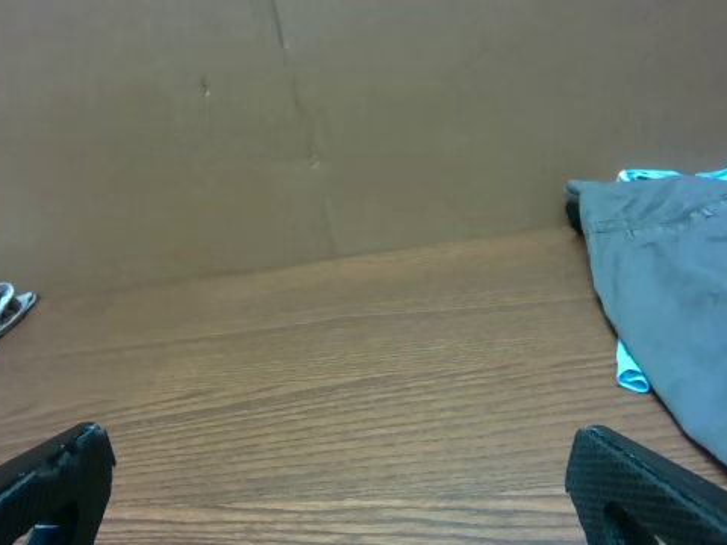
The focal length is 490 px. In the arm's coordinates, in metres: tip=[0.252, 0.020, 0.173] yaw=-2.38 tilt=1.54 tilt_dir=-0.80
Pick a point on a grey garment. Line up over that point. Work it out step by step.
Grey garment: at (709, 247)
Going straight down, the gripper lands: below the image
Offset right in the image ≈ 0.279 m
Offset up in the image ≈ 0.299 m
Image right, in the arm's axes = (cos(yaw), sin(yaw)) = (cos(-2.38), sin(-2.38)) = (-0.724, -0.690)
Image up, in the arm's axes = (-sin(yaw), cos(yaw)) = (0.690, -0.724)
Move = offset right * image right + offset up * image up = 0.279 * (-0.724, -0.690) + 0.299 * (0.690, -0.724) = (0.004, -0.409) m
New position = tip + move = (0.252, 0.020) + (0.004, -0.409) = (0.256, -0.389) m
Length of the move = sqrt(0.004^2 + (-0.409)^2) = 0.409 m
Already lined up (within 0.02 m)? 0.409 >= 0.02, so no
